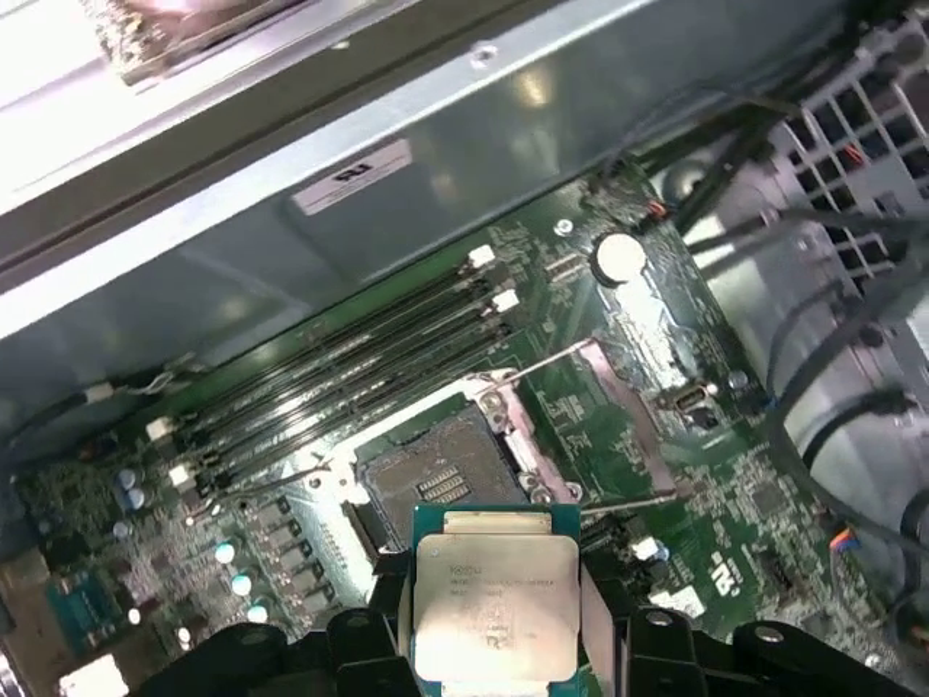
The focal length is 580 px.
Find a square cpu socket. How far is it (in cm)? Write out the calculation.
Pixel: (453, 465)
Edges: (380, 514), (500, 452)
Size in pixels = sqrt((500 - 380)^2 + (514 - 452)^2) = 135 px
Real size ≈ 5.7 cm
Depth = focal length * real size / size in pixels = 580 * 5.7 / 135 = 24.5 cm
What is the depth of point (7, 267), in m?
0.098
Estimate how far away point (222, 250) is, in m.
0.139
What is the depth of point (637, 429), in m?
0.250
